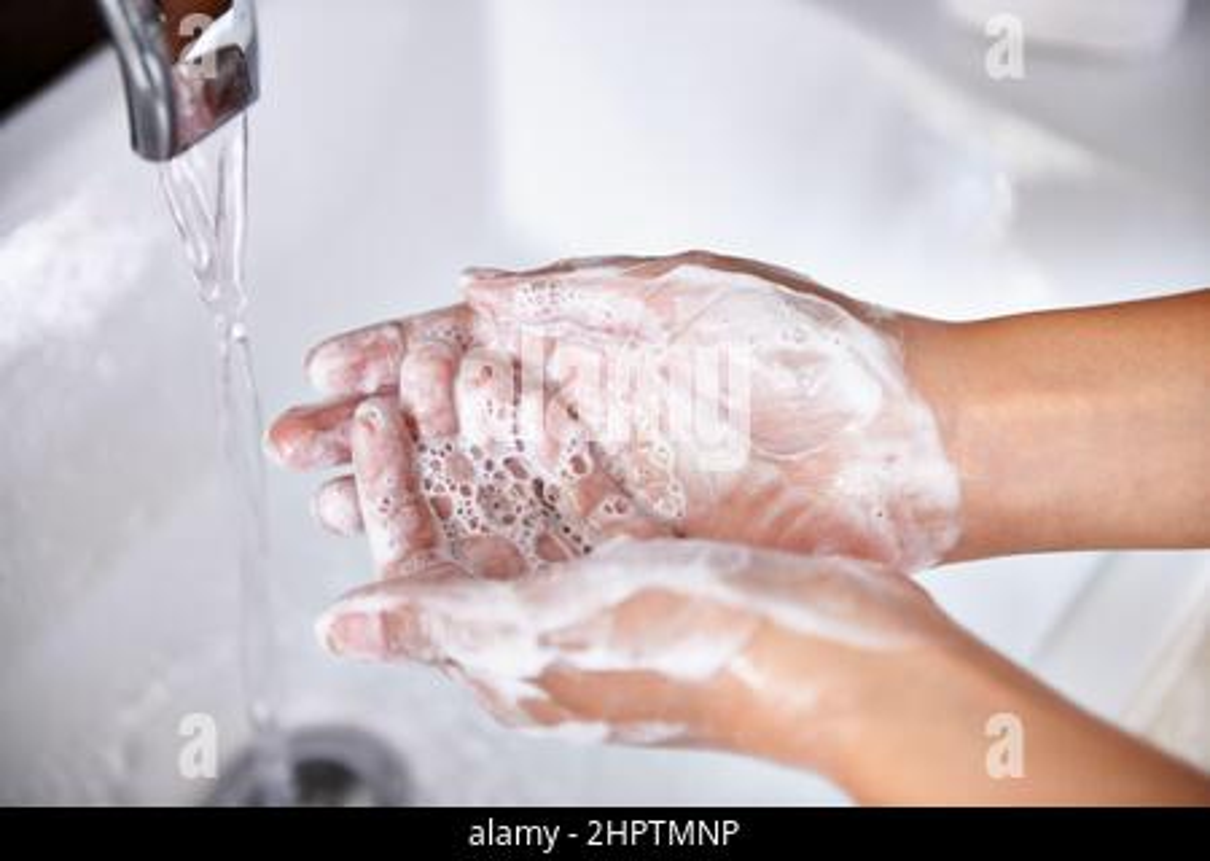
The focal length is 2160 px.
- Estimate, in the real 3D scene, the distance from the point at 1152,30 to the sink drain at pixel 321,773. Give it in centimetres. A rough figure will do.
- 37 centimetres
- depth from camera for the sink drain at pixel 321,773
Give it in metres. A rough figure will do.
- 0.73 metres
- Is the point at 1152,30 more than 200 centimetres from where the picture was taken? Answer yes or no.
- no
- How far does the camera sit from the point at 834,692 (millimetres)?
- 541 millimetres
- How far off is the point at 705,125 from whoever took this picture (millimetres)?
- 758 millimetres
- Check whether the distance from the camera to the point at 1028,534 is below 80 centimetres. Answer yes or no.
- yes
